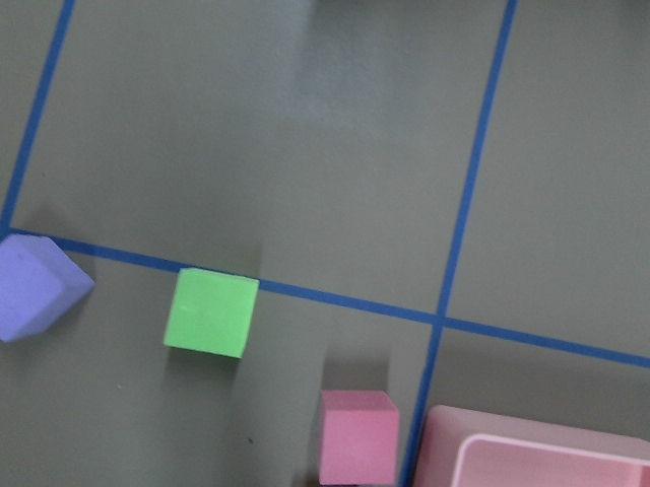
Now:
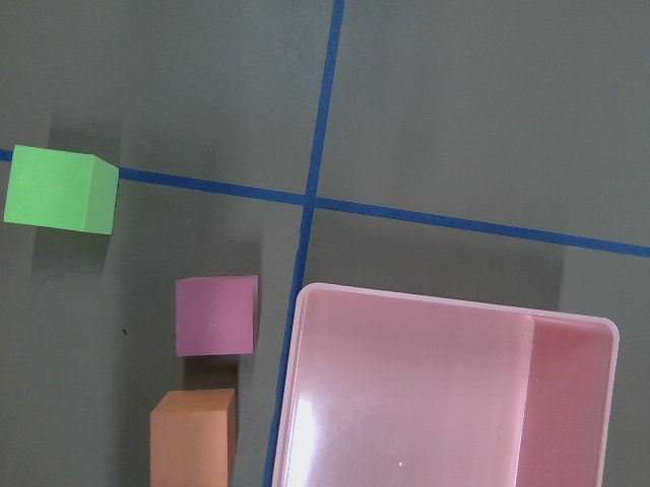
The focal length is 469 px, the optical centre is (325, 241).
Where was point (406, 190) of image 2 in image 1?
[531, 314]
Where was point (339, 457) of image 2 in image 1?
out of view
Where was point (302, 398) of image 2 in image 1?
out of view
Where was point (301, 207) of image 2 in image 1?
[430, 326]
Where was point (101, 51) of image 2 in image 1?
[248, 163]
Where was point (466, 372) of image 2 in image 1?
out of view
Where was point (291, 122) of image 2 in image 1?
[426, 242]
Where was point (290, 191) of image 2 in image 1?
[422, 309]
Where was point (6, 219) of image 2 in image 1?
[165, 342]
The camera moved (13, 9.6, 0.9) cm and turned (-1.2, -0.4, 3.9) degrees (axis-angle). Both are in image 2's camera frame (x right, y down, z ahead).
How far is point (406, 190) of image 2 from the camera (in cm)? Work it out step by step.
Match in image 1: (531, 314)
Lens distortion: small
Without the rotation = (531, 314) rotated by (1.2, 0.4, -3.9) degrees = (539, 290)
Parallax in x = 539 - 406 = 133 px
Pixels from centre = 539 - 325 = 214 px
Depth = (focal length * move right - pixels from centre * move ahead) / parallax = (469 * 13 - 214 * 0.9) / 133 = (6097 - 192.6) / 133 = 5904.4 / 133 = 44.4 cm
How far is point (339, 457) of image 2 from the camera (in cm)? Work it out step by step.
Match in image 1: out of view, so can't triangulate
Depth ~ 43.6 cm
